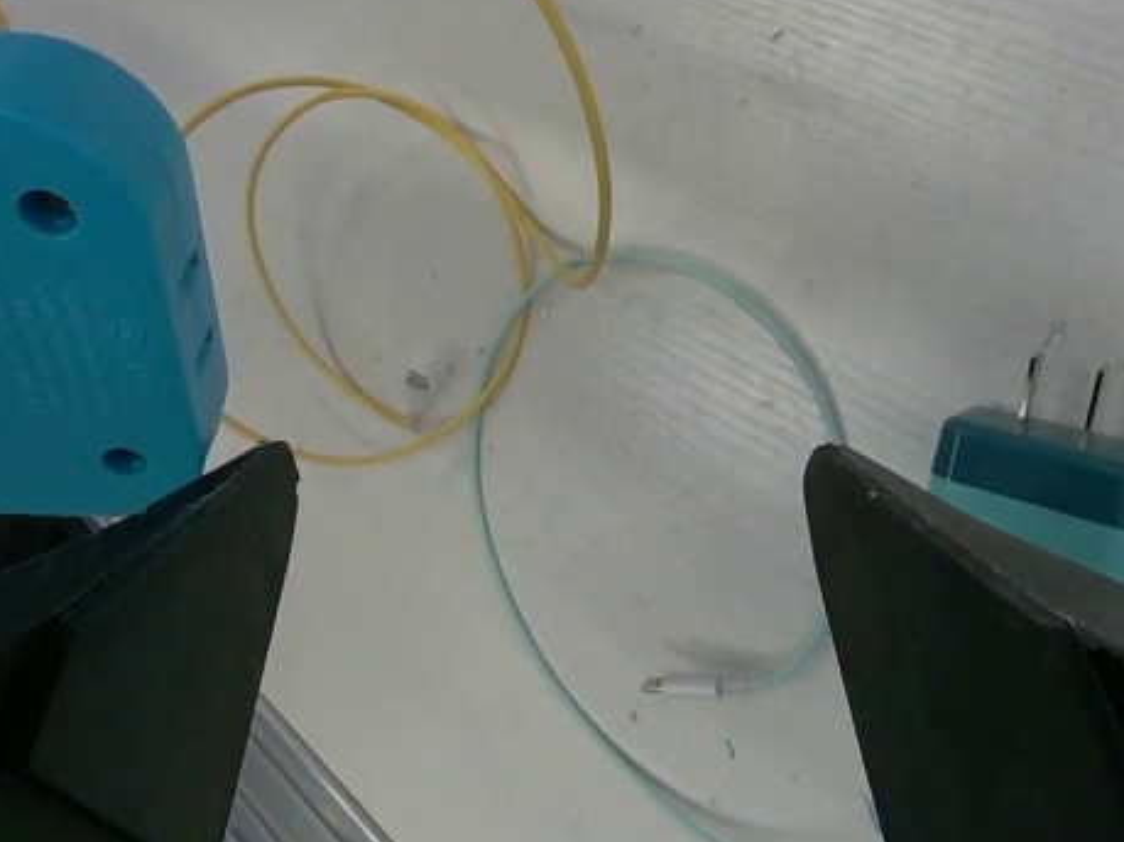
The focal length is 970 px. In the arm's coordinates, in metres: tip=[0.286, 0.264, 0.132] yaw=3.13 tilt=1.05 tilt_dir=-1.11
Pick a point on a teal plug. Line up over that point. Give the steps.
Teal plug: pixel (1064, 485)
Where the gripper would land: (845, 426)
Error right in the picture ~ 0.055 m
Error up in the picture ~ -0.008 m
Picture right, in the arm's axes = (cos(yaw), sin(yaw)) = (cos(3.13), sin(3.13)) = (-1.000, 0.012)
Picture up, in the arm's axes = (-sin(yaw), cos(yaw)) = (-0.012, -1.000)
Move = error right * picture right + error up * picture up = 0.055 * (-1.000, 0.012) + (-0.008) * (-0.012, -1.000) = (-0.055, 0.009) m
Target = tip + move = (0.286, 0.264) + (-0.055, 0.009) = (0.231, 0.273) m
Length of the move = sqrt((-0.055)**2 + 0.009**2) = 0.056 m
Lined up before the move (within 0.02 m)? 0.056 >= 0.02, so no
